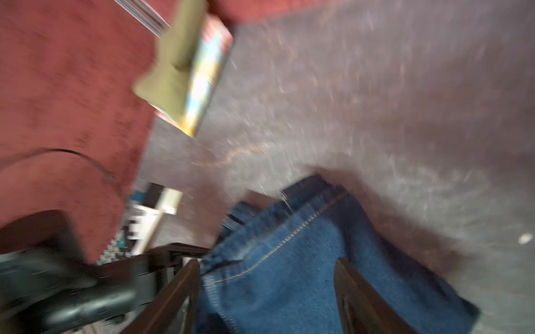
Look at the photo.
Which direction, right or left, must x grow across the image so that the denim seen at <274, 275> gets a larger x than the olive-green skirt seen at <173, 71>?
Answer:
right
In image pixels, stepping by dx = x of the olive-green skirt seen at <173, 71> minus x of the denim seen at <274, 275> moves you which way, right or left?
Answer:
left
Should a stitched panorama frame go on the left or right edge to reveal more space on the side of the gripper opposite the floral skirt seen at <205, 80>?
Answer:
right
